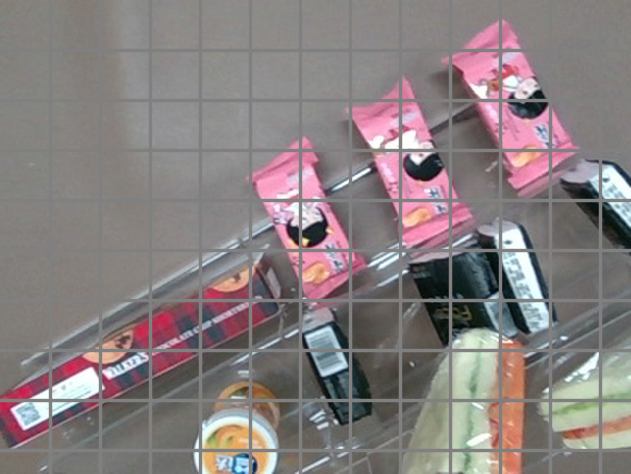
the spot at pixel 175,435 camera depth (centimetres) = 56.2
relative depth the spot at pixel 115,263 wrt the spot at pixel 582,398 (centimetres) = 17.4
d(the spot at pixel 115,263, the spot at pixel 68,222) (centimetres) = 5.7
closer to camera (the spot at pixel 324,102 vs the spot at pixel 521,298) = spot at pixel 521,298
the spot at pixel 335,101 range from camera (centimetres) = 56.1
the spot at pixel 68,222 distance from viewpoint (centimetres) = 56.8
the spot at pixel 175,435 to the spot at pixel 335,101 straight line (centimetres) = 33.7
